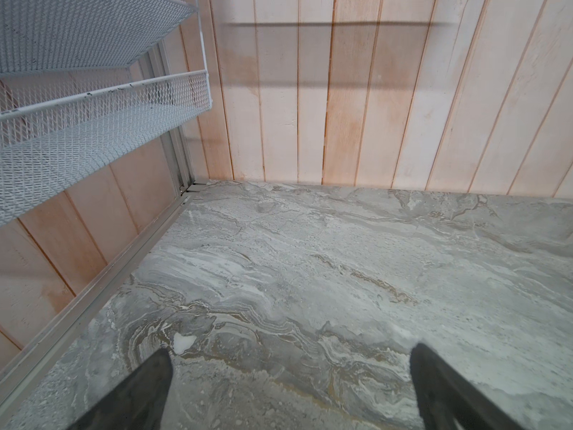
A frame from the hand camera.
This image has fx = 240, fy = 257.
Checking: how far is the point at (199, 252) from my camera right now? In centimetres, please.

about 31.3 cm

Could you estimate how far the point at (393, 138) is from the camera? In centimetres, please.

about 41.7 cm

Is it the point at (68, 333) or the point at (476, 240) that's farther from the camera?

the point at (476, 240)

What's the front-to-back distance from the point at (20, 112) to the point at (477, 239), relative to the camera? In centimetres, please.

about 17.8 cm

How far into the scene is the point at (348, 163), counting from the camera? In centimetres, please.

about 44.9 cm

